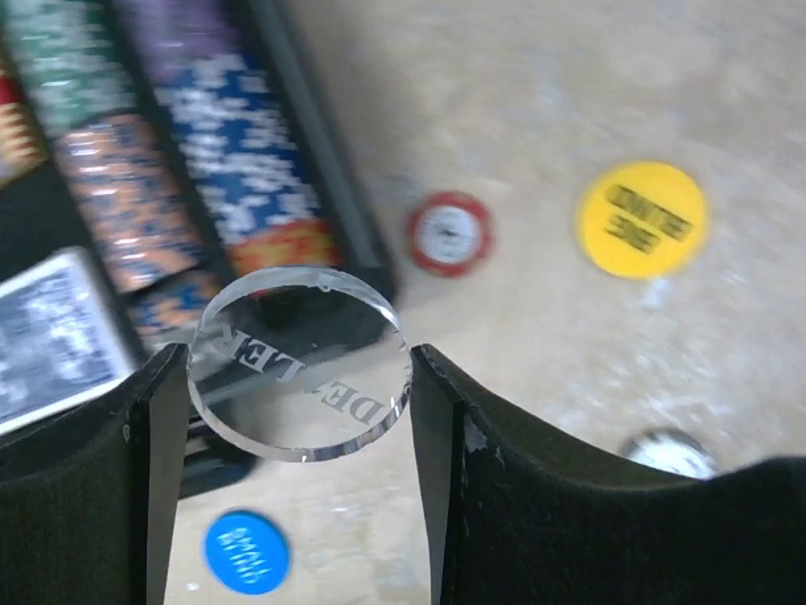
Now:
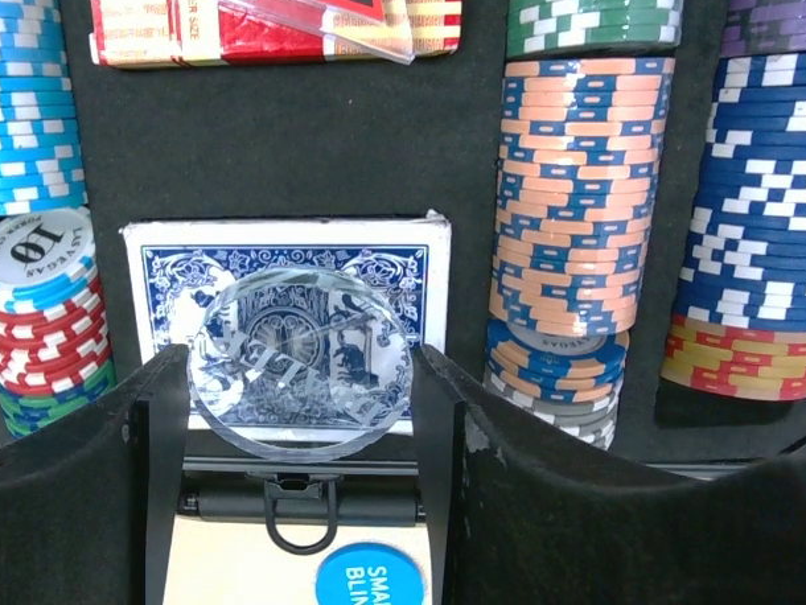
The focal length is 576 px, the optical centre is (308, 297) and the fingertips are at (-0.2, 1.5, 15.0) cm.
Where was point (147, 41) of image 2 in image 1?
out of view
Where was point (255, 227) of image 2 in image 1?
out of view
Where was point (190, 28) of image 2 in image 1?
out of view
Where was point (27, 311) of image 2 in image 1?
out of view
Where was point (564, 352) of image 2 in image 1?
[151, 299]
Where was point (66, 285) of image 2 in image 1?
out of view
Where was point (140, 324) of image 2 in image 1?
out of view
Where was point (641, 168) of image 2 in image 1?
[126, 178]
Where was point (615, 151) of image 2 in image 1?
[105, 175]
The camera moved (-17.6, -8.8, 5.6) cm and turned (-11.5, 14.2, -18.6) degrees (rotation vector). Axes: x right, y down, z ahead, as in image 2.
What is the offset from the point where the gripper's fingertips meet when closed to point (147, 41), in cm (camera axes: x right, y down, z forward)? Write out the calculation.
Same point in image 1: out of view, so can't triangulate
Depth by eye: about 14.1 cm
Right of the camera = (x - centre x) * depth / focal length = (147 - 308) * 14.1 / 576 = -3.9 cm
Down from the camera = (y - centre y) * depth / focal length = (41 - 297) * 14.1 / 576 = -6.3 cm
From the fingertips = (right, down, depth) - fingertips = (-3.9, -6.3, 14.1) - (-0.2, 1.5, 15.0) = (-3.7, -7.8, -0.9) cm
Between the fingers? no
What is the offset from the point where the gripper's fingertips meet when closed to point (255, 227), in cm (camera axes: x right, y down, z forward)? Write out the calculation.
Same point in image 1: out of view, so can't triangulate
Depth by eye: about 15.6 cm
Right of the camera = (x - centre x) * depth / focal length = (255 - 308) * 15.6 / 576 = -1.4 cm
Down from the camera = (y - centre y) * depth / focal length = (227 - 297) * 15.6 / 576 = -1.9 cm
From the fingertips = (right, down, depth) - fingertips = (-1.4, -1.9, 15.6) - (-0.2, 1.5, 15.0) = (-1.2, -3.4, 0.6) cm
Between the fingers? no
